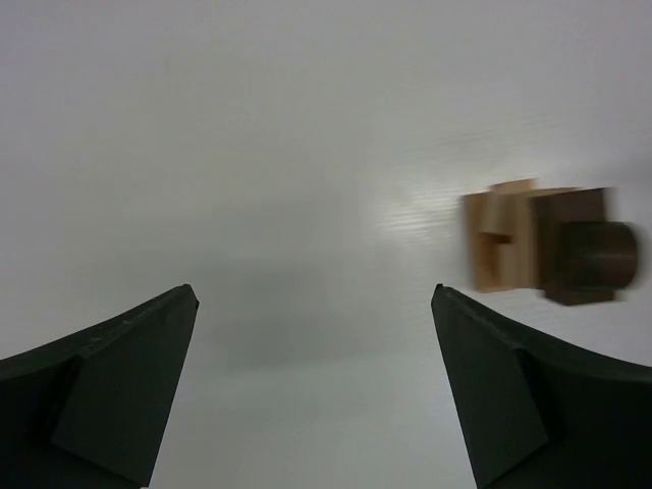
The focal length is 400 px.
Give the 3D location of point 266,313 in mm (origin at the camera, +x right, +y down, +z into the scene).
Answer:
(-52, 56, 330)

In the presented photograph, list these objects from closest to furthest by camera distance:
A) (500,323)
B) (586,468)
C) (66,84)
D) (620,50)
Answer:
(586,468), (500,323), (620,50), (66,84)

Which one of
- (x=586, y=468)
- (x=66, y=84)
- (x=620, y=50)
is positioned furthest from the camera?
(x=66, y=84)

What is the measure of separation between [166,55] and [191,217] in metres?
0.14

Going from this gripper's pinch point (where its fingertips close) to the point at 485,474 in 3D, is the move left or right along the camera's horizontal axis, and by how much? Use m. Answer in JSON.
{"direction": "right", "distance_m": 0.046}

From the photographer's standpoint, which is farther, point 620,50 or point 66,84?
point 66,84

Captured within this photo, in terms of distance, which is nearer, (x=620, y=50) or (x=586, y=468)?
(x=586, y=468)

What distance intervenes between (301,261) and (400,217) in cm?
8.8

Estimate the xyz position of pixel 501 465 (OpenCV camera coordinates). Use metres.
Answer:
(0.039, 0.050, 0.090)

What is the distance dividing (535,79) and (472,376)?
293 millimetres

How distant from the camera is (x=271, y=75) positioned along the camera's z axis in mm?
325

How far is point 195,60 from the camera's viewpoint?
328 millimetres

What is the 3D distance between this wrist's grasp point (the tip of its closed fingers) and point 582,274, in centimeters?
13.9

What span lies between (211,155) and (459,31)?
224mm

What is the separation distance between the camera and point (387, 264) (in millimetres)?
324

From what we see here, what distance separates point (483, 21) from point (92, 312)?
1.320 feet

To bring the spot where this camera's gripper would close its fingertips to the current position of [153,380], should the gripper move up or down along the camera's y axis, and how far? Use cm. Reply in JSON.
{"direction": "down", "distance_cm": 2.0}

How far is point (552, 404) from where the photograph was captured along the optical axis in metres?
0.07

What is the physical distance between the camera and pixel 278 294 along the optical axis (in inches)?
12.95

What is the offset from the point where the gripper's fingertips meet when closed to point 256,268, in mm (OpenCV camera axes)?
(-54, 1, 180)

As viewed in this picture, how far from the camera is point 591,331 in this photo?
316 mm

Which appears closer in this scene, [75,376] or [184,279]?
[75,376]

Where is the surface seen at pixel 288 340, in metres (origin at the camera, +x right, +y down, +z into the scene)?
(-0.034, 0.079, 0.329)

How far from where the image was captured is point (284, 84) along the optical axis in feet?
1.07

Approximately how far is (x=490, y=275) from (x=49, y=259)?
0.36m

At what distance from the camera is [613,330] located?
1.033 feet

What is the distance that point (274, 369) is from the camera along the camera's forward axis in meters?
0.33
